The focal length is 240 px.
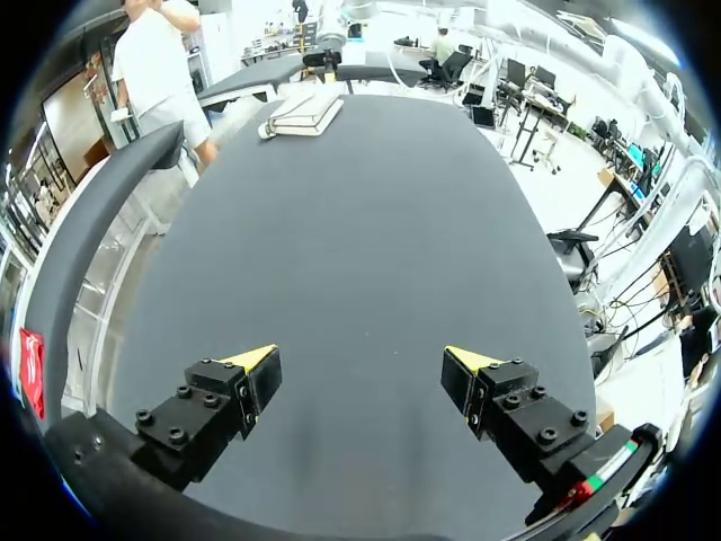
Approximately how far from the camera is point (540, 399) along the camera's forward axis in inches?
2.03

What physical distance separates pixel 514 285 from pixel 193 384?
1.179ft

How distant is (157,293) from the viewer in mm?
273

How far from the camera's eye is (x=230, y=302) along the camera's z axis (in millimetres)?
272

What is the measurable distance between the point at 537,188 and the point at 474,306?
87.82 inches

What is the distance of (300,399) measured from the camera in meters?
0.214

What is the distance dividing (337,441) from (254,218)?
334mm

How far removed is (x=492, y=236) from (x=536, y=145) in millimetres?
3004

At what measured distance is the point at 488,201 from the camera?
382 mm

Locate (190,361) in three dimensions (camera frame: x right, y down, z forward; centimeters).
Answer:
(-21.1, 11.5, 22.6)

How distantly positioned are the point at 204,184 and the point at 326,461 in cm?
54.1

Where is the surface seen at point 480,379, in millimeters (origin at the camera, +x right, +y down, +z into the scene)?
(43, 39, 71)

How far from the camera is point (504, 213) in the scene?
366 millimetres

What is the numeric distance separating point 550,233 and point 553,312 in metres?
0.905

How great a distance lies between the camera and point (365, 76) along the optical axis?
45.15 inches

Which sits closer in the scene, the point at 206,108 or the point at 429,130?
the point at 429,130

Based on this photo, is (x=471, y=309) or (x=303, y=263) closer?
(x=471, y=309)

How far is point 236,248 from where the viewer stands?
31.9cm

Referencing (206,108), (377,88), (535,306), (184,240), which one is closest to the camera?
(535,306)

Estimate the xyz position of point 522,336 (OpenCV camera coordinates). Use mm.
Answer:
(209, 87, 248)

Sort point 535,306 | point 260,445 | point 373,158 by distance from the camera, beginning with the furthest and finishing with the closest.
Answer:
point 373,158 > point 535,306 > point 260,445

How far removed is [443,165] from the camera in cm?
43.8

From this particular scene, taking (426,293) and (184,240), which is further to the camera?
(184,240)
